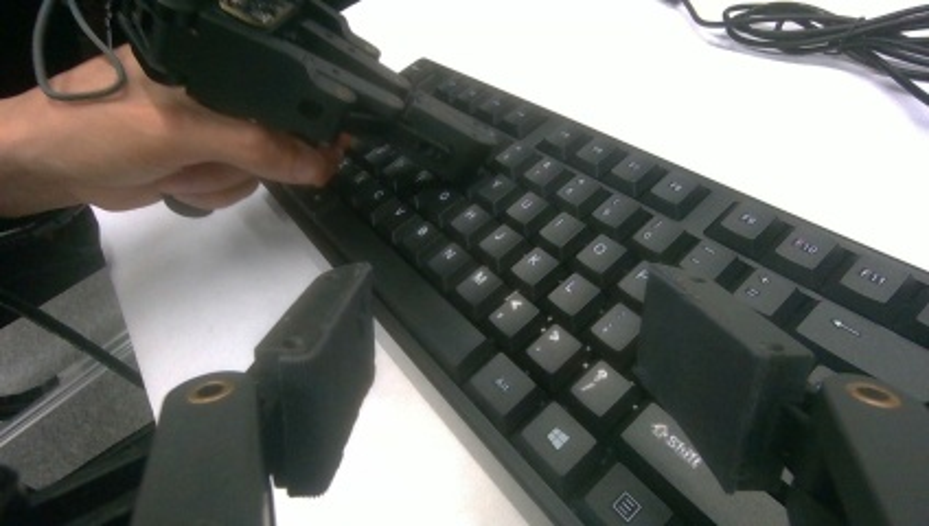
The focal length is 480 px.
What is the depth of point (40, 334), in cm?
125.1
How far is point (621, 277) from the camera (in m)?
0.162
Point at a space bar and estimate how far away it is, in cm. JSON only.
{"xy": [443, 332], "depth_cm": 16.6}
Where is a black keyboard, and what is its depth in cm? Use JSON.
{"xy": [511, 255], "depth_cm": 17.9}
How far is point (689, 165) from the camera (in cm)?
21.2
